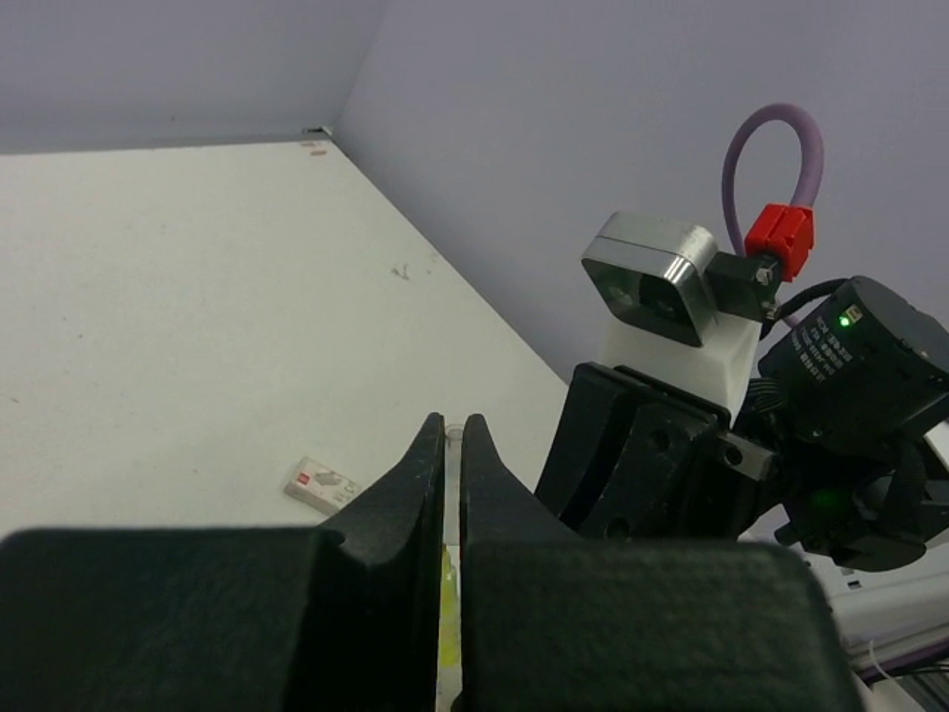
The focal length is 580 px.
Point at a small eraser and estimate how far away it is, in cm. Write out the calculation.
Location: (321, 488)
Opposite edges: (314, 506), (332, 470)
Size in pixels = sqrt((332 - 314)**2 + (506 - 470)**2) = 40 px
Real size ~ 3.2 cm
Depth = focal length * real size / size in pixels = 580 * 3.2 / 40 = 46.4 cm
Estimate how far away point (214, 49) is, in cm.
65.2
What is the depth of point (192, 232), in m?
0.592
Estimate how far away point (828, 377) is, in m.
0.227
